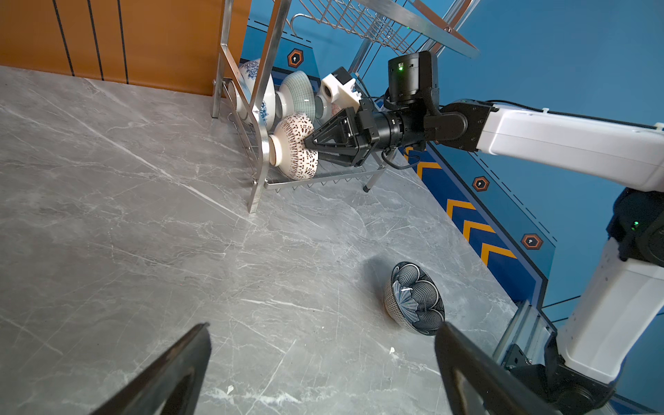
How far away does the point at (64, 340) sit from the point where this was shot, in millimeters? 221
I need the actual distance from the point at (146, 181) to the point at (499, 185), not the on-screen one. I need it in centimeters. 86.0
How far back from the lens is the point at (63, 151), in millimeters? 311
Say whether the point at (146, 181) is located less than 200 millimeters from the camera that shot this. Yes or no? No.
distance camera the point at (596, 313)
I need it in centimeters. 31.3
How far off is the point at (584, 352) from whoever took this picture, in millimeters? 330
